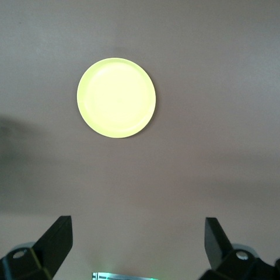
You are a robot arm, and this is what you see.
For alignment with the yellow plate at pixel <117, 97>, is a left correction of the hand required?
Yep.
How far back from the lens is the yellow plate at pixel <117, 97> in mm? Leave out the unit.
538
